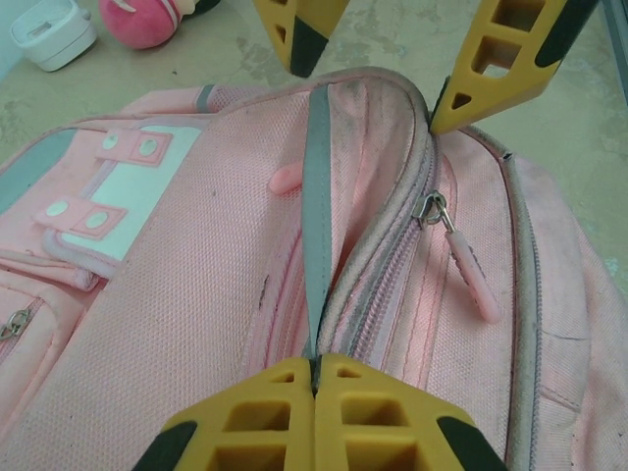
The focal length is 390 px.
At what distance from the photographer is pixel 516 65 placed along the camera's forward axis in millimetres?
96

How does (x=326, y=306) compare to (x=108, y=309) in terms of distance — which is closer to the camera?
(x=326, y=306)

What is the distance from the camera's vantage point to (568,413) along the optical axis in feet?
0.412

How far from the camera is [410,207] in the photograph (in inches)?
4.66

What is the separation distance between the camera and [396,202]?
0.378ft

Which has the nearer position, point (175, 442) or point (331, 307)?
point (175, 442)

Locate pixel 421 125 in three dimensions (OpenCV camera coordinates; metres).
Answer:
(0.037, -0.037, 0.130)

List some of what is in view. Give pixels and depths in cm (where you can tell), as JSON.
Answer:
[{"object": "pale panel", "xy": [147, 196]}, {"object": "backpack", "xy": [187, 295], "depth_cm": 14.0}, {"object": "grey strip", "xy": [316, 206], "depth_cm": 11.7}]

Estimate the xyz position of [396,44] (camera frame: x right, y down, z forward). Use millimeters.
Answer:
(94, -208, 418)

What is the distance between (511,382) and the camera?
115 mm

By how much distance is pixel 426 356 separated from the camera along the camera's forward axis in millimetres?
115

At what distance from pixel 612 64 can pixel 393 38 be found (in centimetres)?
21.0

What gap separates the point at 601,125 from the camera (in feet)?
1.042

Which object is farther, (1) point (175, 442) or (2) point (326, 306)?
(2) point (326, 306)

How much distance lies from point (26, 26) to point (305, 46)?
1.774ft

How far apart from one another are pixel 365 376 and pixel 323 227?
0.047 meters

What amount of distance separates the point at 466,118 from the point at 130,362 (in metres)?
0.134

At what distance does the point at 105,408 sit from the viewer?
0.411ft
